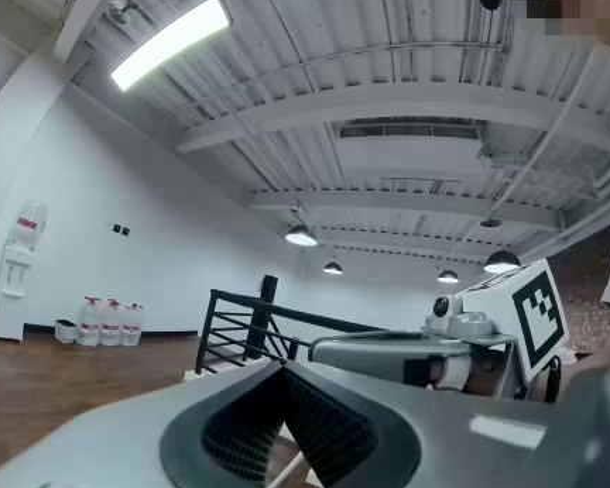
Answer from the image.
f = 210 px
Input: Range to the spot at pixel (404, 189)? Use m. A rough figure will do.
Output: About 3.23m from the camera.
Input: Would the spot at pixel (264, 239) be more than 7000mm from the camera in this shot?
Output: no
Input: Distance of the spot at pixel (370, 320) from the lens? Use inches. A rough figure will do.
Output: It's 239in away.
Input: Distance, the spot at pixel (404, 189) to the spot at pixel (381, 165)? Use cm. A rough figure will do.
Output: The distance is about 117cm.
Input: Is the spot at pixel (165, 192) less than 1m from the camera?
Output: no
